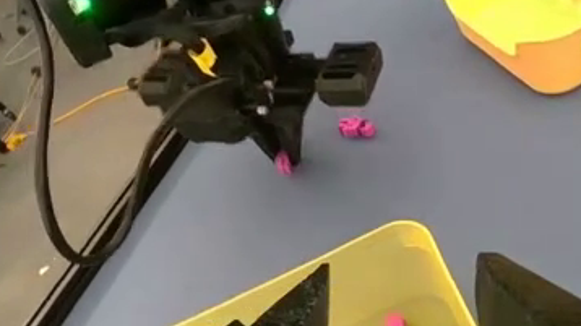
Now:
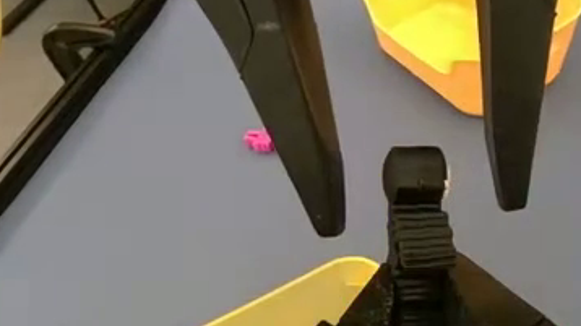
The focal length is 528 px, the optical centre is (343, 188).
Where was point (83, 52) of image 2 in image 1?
hidden
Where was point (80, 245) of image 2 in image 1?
[205, 219]
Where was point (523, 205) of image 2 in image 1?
moved
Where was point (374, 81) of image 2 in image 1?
[454, 68]
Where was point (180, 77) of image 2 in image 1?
hidden
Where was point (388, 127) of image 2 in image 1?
[463, 110]
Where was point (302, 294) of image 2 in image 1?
[361, 252]
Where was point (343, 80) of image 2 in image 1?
[426, 68]
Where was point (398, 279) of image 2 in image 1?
on the gripper
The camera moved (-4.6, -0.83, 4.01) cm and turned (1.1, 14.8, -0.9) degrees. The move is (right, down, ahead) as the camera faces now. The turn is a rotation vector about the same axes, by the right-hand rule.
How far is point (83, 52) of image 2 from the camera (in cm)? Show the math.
Match in image 1: hidden, so can't triangulate
Depth ≈ 51.4 cm
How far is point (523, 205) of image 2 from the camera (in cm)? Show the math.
Match in image 1: it moved, so can't triangulate
Depth ≈ 9.9 cm
